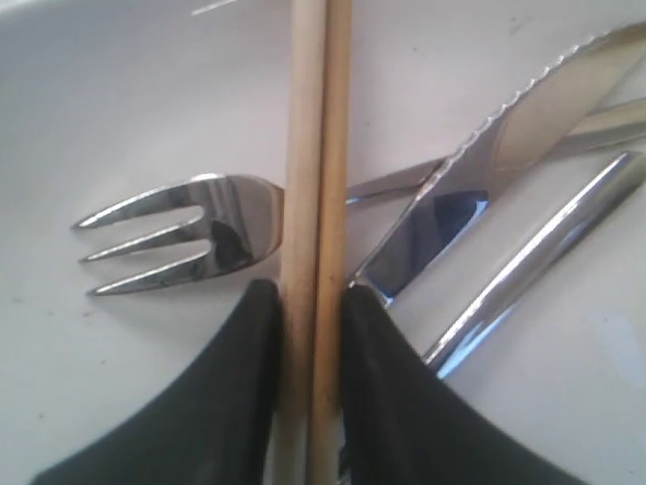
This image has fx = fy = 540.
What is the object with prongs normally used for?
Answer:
Picking up food to eat
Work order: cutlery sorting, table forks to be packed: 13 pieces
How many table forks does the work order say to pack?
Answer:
13 pieces
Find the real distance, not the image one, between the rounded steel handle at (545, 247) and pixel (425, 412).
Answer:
75 millimetres
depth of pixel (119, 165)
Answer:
149 millimetres
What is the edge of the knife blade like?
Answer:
Serrated, with small teeth
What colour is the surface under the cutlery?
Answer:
The surface is a pale greyish white.
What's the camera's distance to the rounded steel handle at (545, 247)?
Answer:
141 millimetres
